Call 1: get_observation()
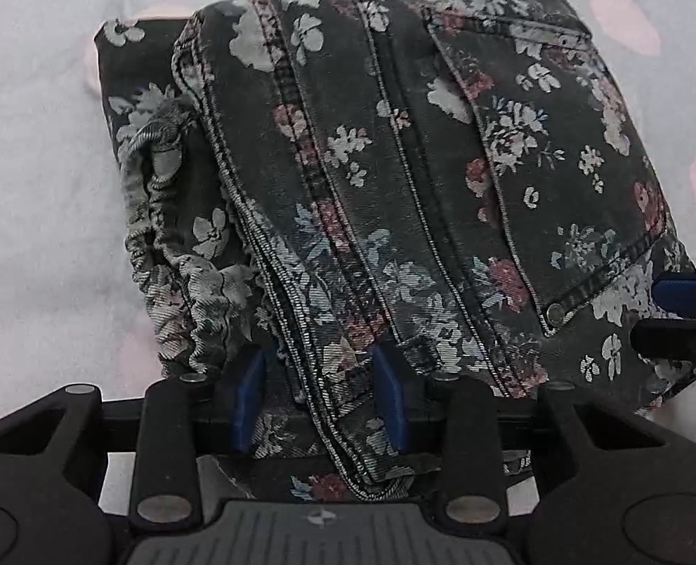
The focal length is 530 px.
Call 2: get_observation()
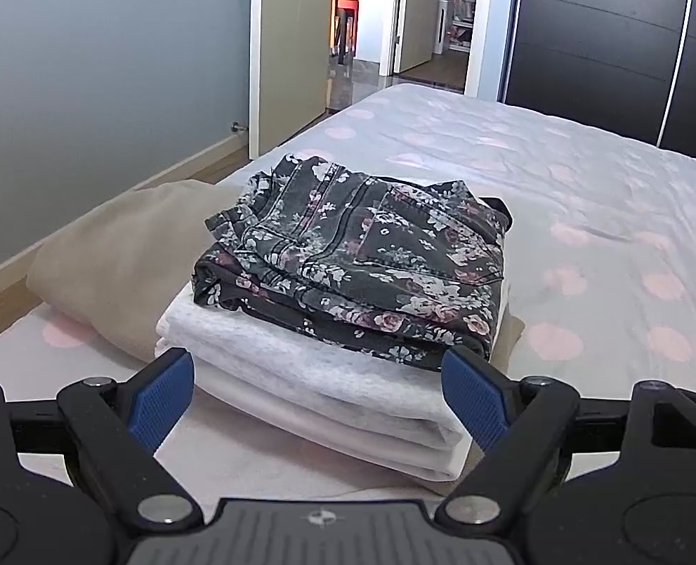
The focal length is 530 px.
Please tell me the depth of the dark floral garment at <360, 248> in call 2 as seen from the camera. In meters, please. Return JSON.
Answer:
{"answer_m": 0.402}
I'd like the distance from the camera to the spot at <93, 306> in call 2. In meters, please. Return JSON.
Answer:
{"answer_m": 0.494}
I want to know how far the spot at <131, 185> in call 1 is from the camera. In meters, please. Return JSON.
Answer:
{"answer_m": 0.166}
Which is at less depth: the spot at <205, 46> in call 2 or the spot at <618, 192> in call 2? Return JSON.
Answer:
{"answer": "spot at <618, 192> in call 2"}
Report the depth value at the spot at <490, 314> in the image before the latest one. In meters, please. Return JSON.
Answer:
{"answer_m": 0.176}
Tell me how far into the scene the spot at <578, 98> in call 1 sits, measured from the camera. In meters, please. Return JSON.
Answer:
{"answer_m": 0.202}
